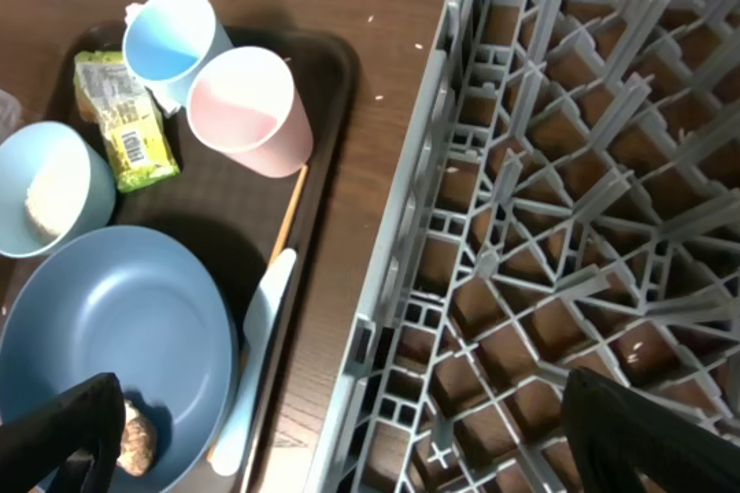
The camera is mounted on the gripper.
If the gripper closed right now aiming at the light blue cup located at (45, 144), on which side of the gripper, from the camera's view, would the light blue cup located at (45, 144) be left behind, left or right?
a: left
b: right

a

Of the light blue cup located at (45, 144) or the pink cup located at (247, 115), which would a right-moving sweep hit last?
a: the light blue cup
b: the pink cup

b

